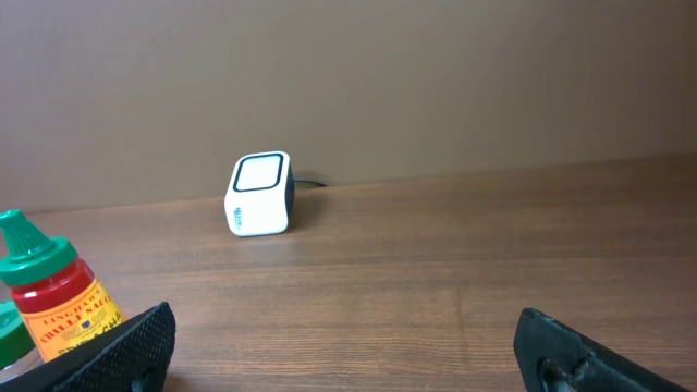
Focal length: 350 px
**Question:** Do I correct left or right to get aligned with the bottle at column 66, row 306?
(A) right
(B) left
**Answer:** (B)

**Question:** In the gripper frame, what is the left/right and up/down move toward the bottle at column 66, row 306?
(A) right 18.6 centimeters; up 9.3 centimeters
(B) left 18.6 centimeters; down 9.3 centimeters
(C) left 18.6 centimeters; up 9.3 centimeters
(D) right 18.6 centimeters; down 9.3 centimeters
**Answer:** (B)

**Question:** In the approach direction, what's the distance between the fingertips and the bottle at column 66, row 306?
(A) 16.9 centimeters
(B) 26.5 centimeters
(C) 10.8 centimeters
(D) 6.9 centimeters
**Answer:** (C)

